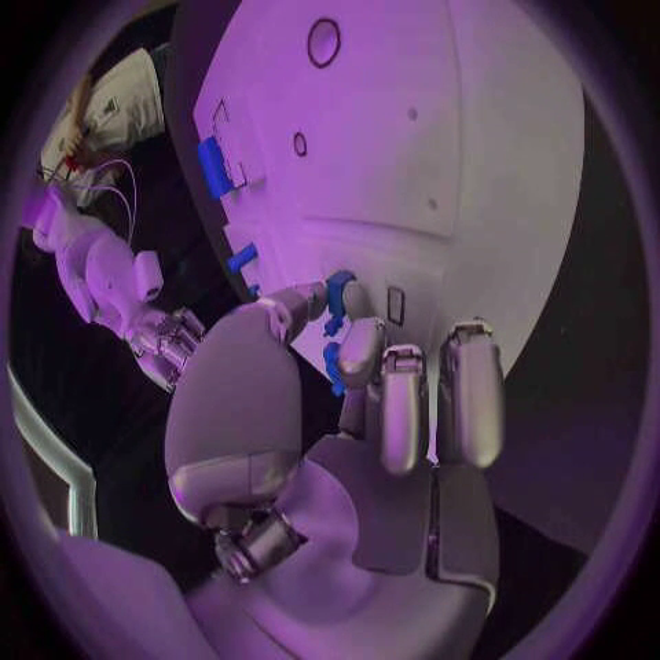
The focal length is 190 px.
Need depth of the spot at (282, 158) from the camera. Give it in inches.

About 4.5 in.

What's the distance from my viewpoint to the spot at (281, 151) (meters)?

About 0.110 m.

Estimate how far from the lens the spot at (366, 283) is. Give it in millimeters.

About 121 mm.

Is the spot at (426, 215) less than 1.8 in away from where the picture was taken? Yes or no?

No.

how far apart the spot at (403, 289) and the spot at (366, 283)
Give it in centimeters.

About 2.7 cm.

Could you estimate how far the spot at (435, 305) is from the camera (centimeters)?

About 9.2 cm.

